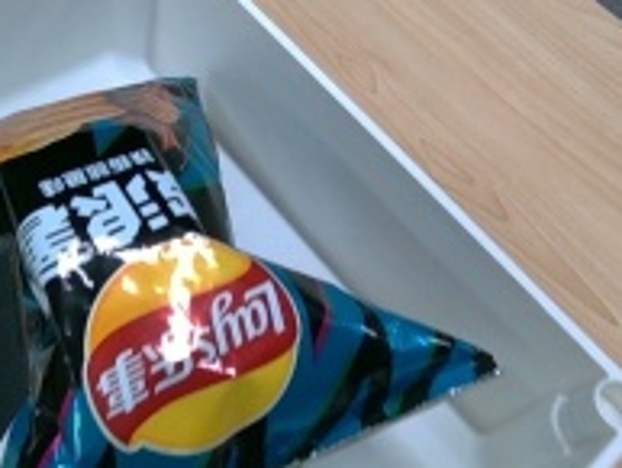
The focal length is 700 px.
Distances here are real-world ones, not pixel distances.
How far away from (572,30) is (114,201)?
35.5cm

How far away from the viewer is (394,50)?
0.41 meters

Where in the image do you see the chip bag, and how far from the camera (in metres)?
(159, 350), 0.178 metres

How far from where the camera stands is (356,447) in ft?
0.94

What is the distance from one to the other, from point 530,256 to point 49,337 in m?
0.25

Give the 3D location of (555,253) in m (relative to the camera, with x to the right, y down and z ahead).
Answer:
(0.122, 0.010, 0.358)

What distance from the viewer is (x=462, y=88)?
0.40 m

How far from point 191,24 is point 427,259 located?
154 mm

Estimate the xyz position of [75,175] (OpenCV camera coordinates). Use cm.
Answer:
(-6.8, -1.7, 19.9)

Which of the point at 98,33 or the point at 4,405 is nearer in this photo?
the point at 4,405

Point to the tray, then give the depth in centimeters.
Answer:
(352, 204), 29.6 centimeters

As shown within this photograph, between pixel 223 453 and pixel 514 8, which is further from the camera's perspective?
pixel 514 8

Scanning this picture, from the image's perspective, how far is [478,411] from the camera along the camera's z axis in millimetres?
295

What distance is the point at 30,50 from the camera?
1.048 ft

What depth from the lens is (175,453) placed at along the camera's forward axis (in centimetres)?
18.0

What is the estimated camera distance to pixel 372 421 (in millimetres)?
215

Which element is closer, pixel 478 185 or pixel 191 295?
pixel 191 295

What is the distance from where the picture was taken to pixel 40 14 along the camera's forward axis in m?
0.31

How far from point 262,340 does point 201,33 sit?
18.1 cm
